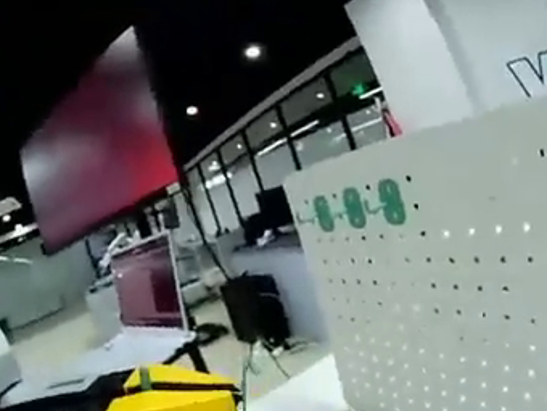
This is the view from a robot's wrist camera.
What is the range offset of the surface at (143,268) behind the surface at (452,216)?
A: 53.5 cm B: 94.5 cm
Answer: A
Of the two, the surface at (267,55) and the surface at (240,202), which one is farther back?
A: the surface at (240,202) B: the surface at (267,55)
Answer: A
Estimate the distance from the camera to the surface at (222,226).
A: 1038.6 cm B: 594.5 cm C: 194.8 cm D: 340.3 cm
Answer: B
